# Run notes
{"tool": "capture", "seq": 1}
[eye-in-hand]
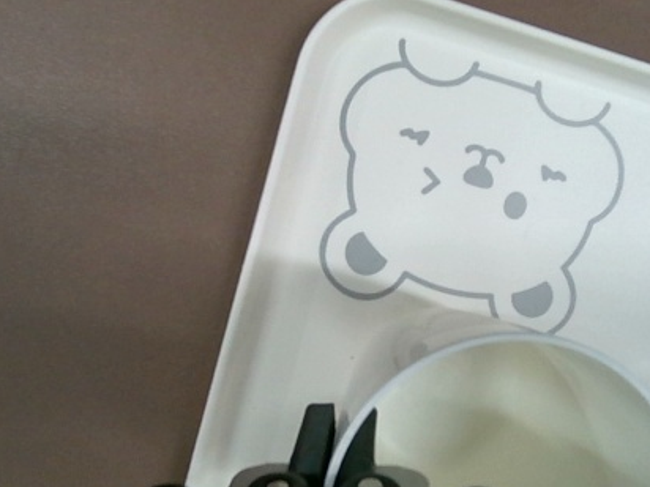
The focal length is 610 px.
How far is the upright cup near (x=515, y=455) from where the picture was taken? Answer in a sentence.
The camera's distance to the upright cup near (x=515, y=455) comes out to 19.1 centimetres.
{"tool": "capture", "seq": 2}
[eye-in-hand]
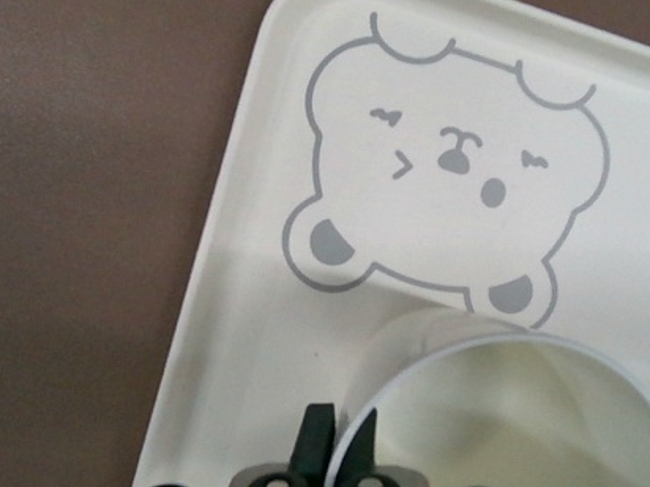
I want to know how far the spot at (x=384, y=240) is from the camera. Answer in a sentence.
From where the picture was taken, the spot at (x=384, y=240) is about 19.8 centimetres away.
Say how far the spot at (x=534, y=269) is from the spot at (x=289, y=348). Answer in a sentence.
The distance separating the spot at (x=534, y=269) and the spot at (x=289, y=348) is roughly 8.5 centimetres.
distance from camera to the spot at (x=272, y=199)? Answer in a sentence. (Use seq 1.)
The spot at (x=272, y=199) appears at a camera distance of 20.7 centimetres.
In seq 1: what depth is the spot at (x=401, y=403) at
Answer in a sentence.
The picture puts the spot at (x=401, y=403) at a depth of 20.3 centimetres.
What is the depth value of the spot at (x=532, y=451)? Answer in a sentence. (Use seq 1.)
Measured from the camera, the spot at (x=532, y=451) is 18.6 centimetres away.
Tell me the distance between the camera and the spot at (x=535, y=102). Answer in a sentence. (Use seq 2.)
In camera coordinates, the spot at (x=535, y=102) has a depth of 19.5 centimetres.
